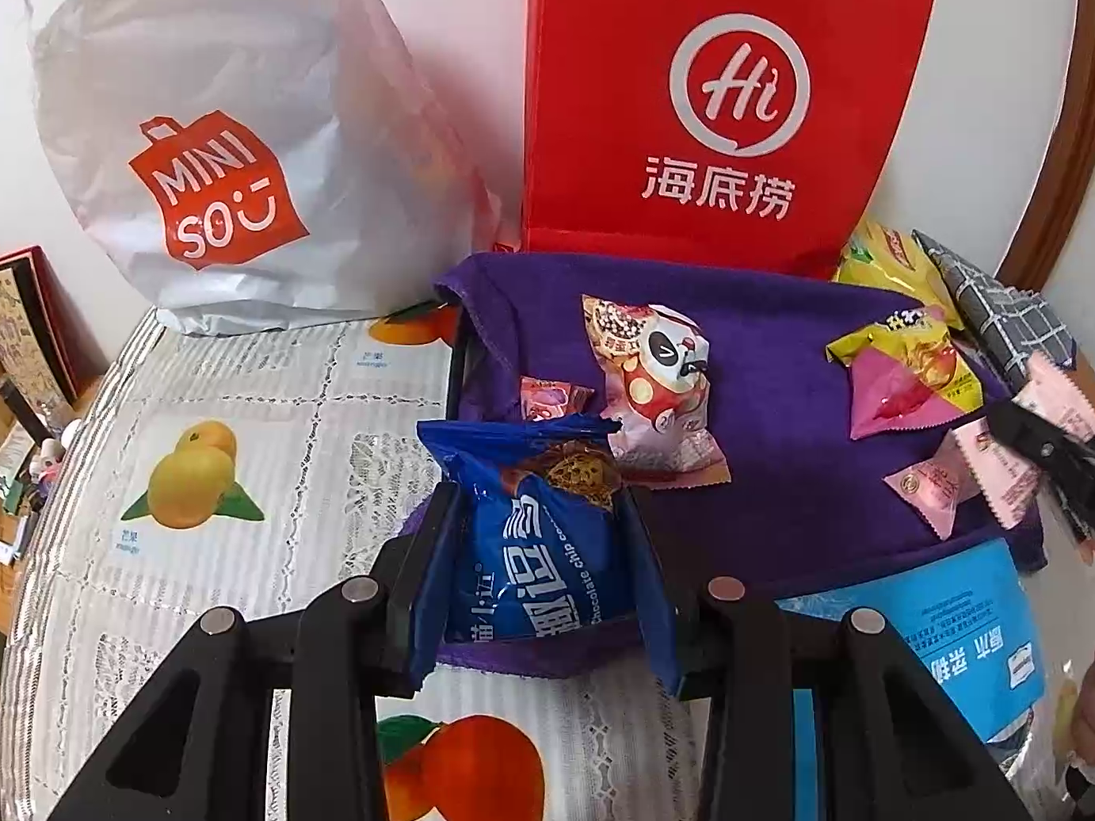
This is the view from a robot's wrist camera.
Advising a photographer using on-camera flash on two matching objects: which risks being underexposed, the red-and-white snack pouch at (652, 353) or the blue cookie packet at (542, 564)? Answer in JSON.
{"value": "the red-and-white snack pouch"}
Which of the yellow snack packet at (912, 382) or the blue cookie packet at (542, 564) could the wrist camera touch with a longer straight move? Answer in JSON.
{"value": "the yellow snack packet"}
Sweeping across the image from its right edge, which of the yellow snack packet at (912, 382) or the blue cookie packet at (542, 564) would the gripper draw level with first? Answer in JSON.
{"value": "the yellow snack packet"}
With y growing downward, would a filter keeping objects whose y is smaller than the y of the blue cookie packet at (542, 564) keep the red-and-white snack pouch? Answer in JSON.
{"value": "yes"}
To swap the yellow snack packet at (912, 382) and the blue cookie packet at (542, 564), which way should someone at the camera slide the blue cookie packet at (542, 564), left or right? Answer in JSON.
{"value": "right"}
